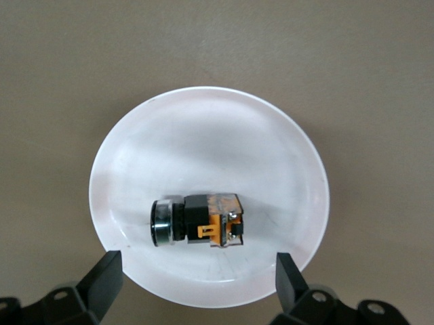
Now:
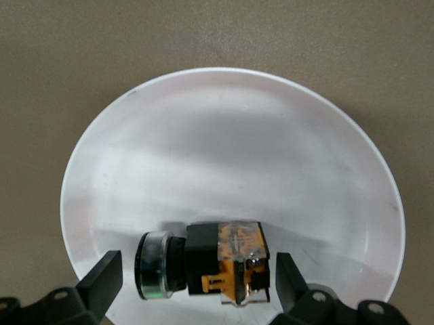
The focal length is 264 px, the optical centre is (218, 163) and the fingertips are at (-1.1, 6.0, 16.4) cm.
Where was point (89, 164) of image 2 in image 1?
[112, 150]
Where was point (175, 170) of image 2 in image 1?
[176, 156]
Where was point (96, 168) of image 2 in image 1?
[116, 154]
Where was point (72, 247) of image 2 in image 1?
[95, 214]
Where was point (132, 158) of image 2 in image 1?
[144, 147]
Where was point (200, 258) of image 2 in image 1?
[197, 213]
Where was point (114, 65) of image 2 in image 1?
[134, 79]
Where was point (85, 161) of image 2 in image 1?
[110, 148]
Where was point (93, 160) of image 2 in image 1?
[115, 148]
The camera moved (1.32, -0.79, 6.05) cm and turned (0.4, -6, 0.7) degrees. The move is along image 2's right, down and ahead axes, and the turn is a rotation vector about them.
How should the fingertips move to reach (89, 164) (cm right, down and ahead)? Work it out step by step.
Match in image 1: (112, 150)
Lens distortion: small
Without the rotation = (112, 150) rotated by (-0.4, 6, -0.7) degrees = (143, 153)
Parallax in x = 143 - 89 = 54 px
Pixels from centre = 143 - 218 = -75 px
Depth = (focal length × move right - pixels from centre × move ahead) / parallax = (264 × 1.32 - (-75) × 6.05) / 54 = (348.48 - (-453.75)) / 54 = 802.23 / 54 = 14.9 cm
Right of the camera = (x - centre x) × depth / focal length = (89 - 218) × 14.9 / 264 = -7.3 cm
Down from the camera = (y - centre y) × depth / focal length = (164 - 163) × 14.9 / 264 = 0.1 cm
From the fingertips = (right, down, depth) - fingertips = (-7.3, 0.1, 14.9) - (-1.1, 6.0, 16.4) = (-6.2, -5.9, -1.5) cm
Between the fingers? no
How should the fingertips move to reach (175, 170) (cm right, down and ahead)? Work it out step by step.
Match in image 1: (176, 156)
Lens distortion: small
Without the rotation = (176, 156) rotated by (-0.4, 6, -0.7) degrees = (204, 158)
Parallax in x = 204 - 175 = 29 px
Pixels from centre = 204 - 218 = -14 px
Depth = (focal length × move right - pixels from centre × move ahead) / parallax = (264 × 1.32 - (-14) × 6.05) / 29 = (348.48 - (-84.7)) / 29 = 433.18 / 29 = 14.9 cm
Right of the camera = (x - centre x) × depth / focal length = (175 - 218) × 14.9 / 264 = -2.4 cm
Down from the camera = (y - centre y) × depth / focal length = (170 - 163) × 14.9 / 264 = 0.4 cm
From the fingertips = (right, down, depth) - fingertips = (-2.4, 0.4, 14.9) - (-1.1, 6.0, 16.4) = (-1.3, -5.6, -1.5) cm
Between the fingers? no
